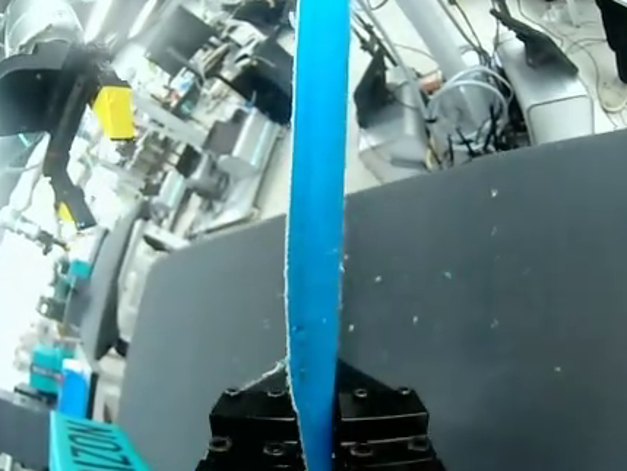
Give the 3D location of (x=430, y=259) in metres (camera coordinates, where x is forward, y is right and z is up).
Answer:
(0.196, 0.078, -0.016)

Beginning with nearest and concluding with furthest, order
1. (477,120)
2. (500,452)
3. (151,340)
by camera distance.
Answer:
(500,452)
(151,340)
(477,120)

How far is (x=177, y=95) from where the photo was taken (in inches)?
85.24

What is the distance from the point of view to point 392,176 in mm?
1053

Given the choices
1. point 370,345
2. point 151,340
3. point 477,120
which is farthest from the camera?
point 477,120

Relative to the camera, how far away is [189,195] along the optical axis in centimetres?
301.7

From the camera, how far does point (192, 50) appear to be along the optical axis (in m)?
1.802

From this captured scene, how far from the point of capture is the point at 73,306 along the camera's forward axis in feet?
4.995

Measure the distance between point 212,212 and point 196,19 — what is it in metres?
1.429

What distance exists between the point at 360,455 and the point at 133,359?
61.4cm

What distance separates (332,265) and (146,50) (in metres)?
2.538

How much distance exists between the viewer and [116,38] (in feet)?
13.315

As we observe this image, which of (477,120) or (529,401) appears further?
(477,120)

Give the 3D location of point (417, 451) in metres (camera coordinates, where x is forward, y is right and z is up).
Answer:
(0.065, 0.028, -0.057)

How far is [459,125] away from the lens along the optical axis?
0.959 m

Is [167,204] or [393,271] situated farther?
[167,204]

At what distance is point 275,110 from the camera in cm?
213.8

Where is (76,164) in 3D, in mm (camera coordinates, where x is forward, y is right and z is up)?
(1560, -1561, 497)

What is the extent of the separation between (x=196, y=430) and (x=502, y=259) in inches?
13.68

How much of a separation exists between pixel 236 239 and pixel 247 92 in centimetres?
196.6

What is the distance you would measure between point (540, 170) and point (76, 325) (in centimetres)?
225.0

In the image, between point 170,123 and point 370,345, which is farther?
point 170,123

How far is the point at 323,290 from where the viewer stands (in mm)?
68
